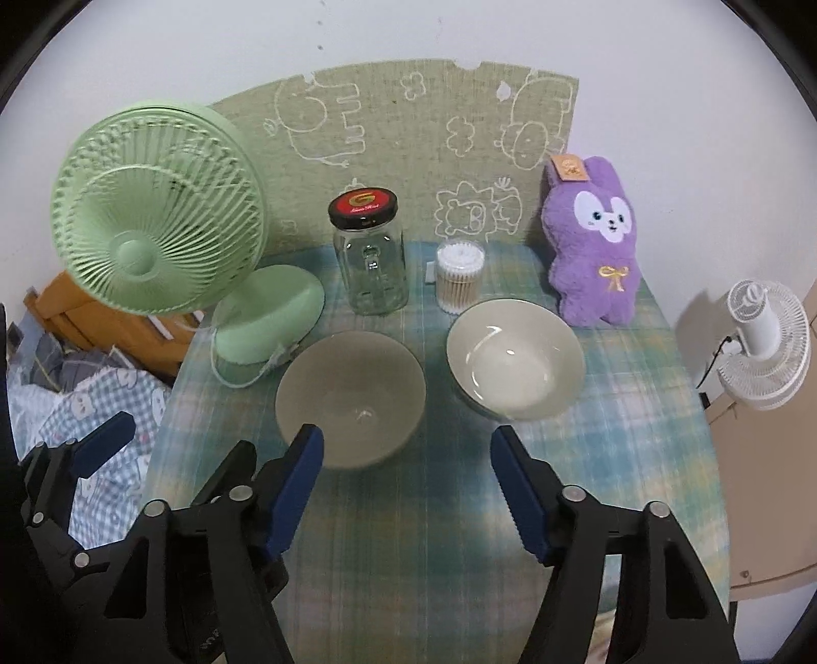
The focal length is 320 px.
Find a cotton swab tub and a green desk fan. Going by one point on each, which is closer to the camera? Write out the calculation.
Cotton swab tub: at (458, 276), depth ≈ 33.2 cm
Green desk fan: at (164, 230), depth ≈ 16.3 cm
Depths: 16.3 < 33.2
Closer to the camera: green desk fan
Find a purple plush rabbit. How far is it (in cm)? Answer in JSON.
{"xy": [595, 240], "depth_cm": 30.3}
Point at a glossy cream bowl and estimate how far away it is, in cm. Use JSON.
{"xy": [516, 358], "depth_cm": 30.2}
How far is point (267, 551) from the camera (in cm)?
6.0
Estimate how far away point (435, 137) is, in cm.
32.4
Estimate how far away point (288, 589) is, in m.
0.209
